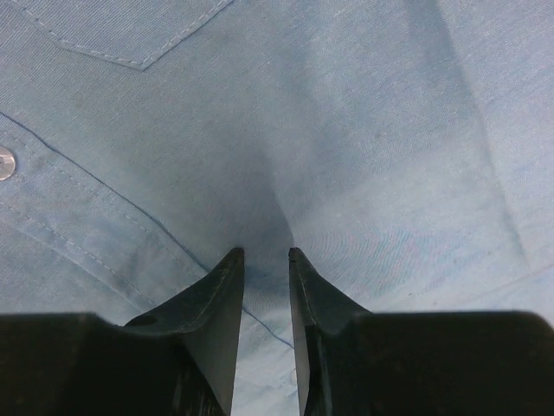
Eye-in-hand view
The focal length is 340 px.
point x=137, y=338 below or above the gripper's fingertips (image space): below
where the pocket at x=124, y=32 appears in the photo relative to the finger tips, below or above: above
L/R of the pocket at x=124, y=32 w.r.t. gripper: left
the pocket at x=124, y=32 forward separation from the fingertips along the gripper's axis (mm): 13
